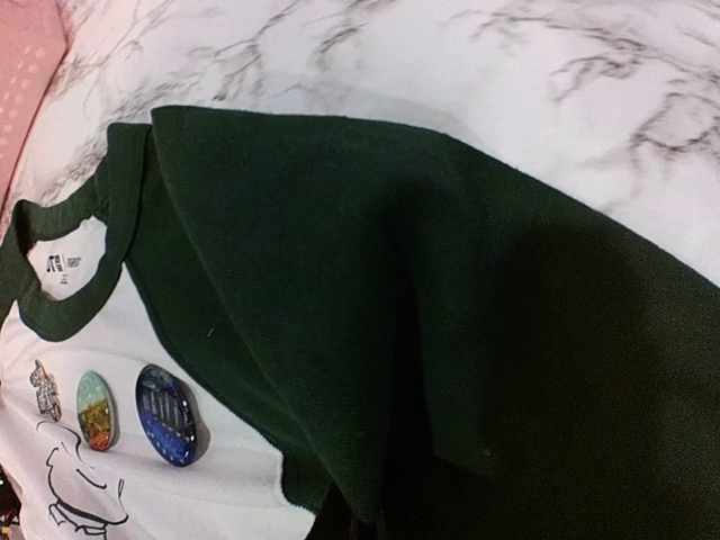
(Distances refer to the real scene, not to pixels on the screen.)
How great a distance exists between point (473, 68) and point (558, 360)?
8.5 centimetres

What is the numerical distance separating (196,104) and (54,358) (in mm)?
199

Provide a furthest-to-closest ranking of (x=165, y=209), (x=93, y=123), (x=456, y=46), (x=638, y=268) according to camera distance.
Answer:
1. (x=93, y=123)
2. (x=165, y=209)
3. (x=456, y=46)
4. (x=638, y=268)

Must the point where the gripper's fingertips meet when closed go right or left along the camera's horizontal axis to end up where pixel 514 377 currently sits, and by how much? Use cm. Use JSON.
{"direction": "right", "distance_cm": 3.9}

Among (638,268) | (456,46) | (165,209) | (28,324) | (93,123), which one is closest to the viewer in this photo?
(638,268)

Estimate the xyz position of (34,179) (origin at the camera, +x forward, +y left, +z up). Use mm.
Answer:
(226, 265, 72)

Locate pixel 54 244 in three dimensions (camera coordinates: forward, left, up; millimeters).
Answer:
(200, 206, 16)

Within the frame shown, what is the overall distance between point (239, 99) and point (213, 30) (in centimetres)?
4.9

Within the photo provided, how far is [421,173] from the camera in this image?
10.2cm

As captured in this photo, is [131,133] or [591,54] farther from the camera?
[131,133]

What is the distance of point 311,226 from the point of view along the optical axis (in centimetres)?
11.1

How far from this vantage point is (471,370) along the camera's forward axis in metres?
0.097

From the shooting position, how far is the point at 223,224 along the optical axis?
123mm

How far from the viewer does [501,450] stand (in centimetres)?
9.3

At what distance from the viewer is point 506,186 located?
9.5 cm

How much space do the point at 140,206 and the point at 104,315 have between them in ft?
0.208

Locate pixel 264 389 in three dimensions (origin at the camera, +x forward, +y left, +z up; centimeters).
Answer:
(12.0, 3.2, -4.0)

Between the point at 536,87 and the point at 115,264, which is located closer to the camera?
the point at 536,87

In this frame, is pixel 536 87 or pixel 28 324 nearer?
pixel 536 87

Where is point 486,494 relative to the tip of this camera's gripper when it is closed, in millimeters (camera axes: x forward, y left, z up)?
(1, -35, -13)

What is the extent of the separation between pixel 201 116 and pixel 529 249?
0.420 feet

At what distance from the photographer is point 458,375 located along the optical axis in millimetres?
98

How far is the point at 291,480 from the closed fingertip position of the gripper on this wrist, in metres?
0.039

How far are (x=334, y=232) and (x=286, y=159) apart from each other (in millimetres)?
31

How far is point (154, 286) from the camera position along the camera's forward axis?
0.493 feet

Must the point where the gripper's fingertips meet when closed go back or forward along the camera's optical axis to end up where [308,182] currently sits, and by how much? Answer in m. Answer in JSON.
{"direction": "forward", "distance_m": 0.021}

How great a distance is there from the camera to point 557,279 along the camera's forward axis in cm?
9.0
